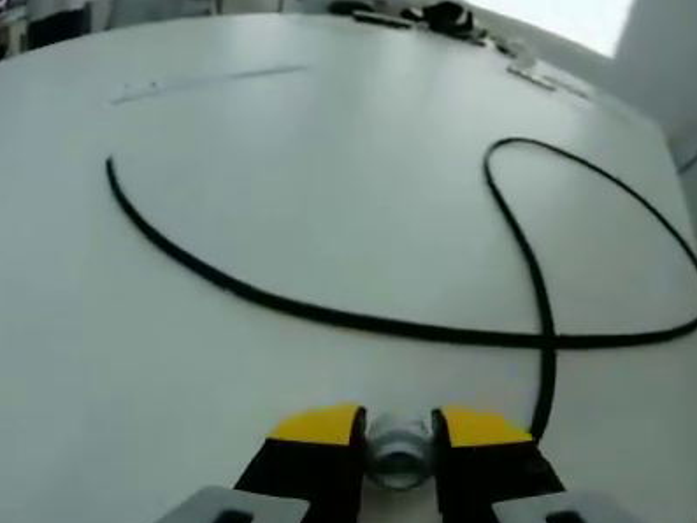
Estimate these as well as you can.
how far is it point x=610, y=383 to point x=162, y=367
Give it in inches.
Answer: 8.6 inches
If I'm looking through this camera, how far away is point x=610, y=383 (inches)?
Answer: It's 6.1 inches away.
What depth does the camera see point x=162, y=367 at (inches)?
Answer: It's 5.4 inches away.
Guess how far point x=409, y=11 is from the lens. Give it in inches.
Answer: 51.6 inches from the camera.
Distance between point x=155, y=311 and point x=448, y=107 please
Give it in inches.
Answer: I get 17.2 inches.
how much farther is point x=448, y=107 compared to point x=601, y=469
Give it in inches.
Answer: Close to 13.2 inches.
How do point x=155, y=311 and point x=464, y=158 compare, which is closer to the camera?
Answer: Point x=155, y=311 is the nearer one.
